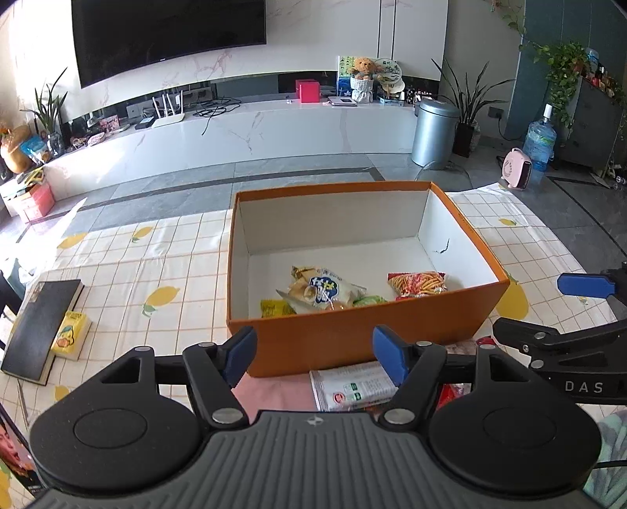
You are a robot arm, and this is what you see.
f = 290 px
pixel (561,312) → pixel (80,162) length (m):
2.21
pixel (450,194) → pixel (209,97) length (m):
1.56
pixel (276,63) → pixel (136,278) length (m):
1.57
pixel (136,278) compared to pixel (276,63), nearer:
pixel (136,278)
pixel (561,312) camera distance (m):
0.36
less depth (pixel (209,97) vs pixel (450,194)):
pixel (450,194)
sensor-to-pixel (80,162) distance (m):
1.30
